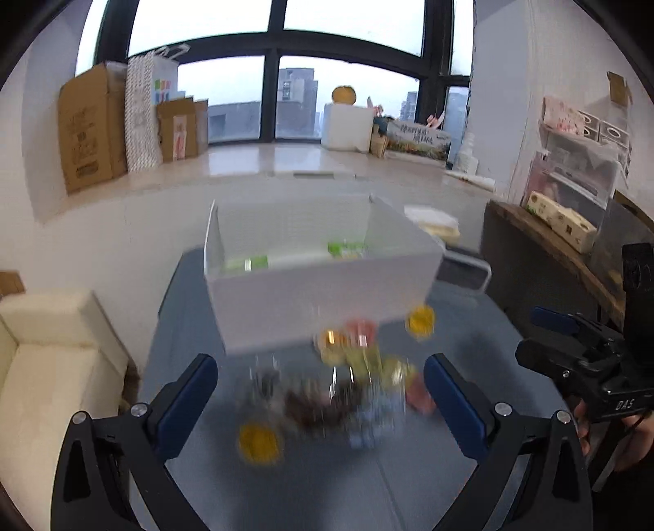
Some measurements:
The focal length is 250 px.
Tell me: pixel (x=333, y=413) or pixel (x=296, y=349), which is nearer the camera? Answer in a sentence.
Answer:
Out of pixel (x=333, y=413) and pixel (x=296, y=349), closest to the camera is pixel (x=333, y=413).
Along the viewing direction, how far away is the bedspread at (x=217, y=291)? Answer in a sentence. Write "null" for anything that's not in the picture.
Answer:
null
